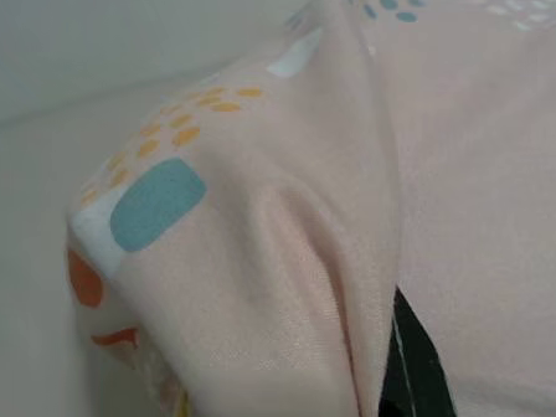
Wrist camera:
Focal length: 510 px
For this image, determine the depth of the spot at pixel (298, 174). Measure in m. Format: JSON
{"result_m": 0.086}
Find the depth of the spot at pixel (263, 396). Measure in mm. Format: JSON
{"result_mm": 65}
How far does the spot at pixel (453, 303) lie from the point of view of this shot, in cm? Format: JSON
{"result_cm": 10.6}
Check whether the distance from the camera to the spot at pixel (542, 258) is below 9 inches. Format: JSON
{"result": true}
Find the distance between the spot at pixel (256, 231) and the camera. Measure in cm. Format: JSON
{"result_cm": 7.6}
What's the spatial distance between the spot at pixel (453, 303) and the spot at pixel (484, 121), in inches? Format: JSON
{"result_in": 2.4}
